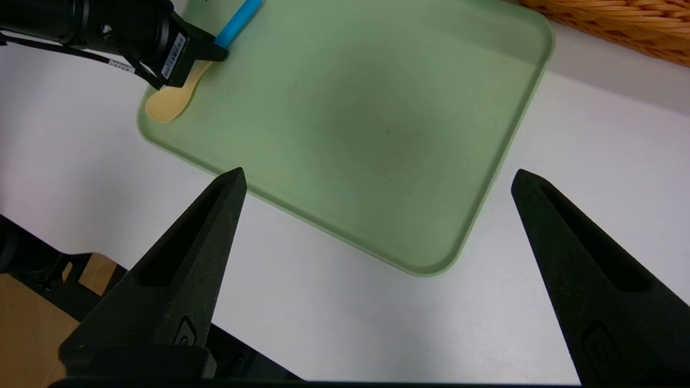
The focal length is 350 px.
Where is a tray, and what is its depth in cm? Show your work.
Pixel: (363, 100)
Edges: (241, 34), (503, 157)
Size in the image = √((503 - 241)² + (157 - 34)²) = 289 px
True size ≈ 30.5 cm
Distance = focal length · true size / size in the image = 350 · 30.5 / 289 = 36.9 cm
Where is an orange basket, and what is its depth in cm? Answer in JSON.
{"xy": [645, 25], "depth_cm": 23.8}
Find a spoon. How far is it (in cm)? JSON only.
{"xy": [168, 101], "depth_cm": 39.2}
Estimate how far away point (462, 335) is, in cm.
31.6
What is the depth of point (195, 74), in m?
0.39
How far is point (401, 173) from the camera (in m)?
0.34
